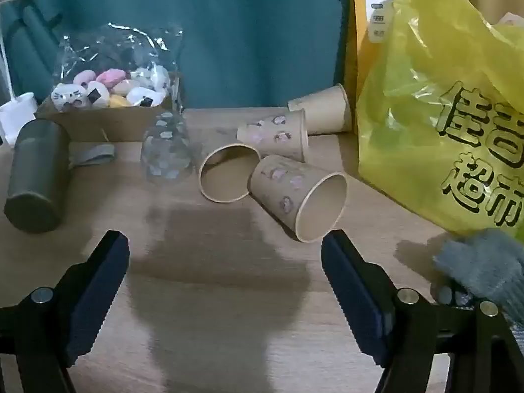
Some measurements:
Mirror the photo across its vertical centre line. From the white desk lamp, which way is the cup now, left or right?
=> left
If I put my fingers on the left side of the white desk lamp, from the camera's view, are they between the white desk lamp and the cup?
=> no
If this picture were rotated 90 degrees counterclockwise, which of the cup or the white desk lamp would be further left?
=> the white desk lamp
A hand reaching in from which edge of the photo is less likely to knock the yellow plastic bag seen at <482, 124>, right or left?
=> left
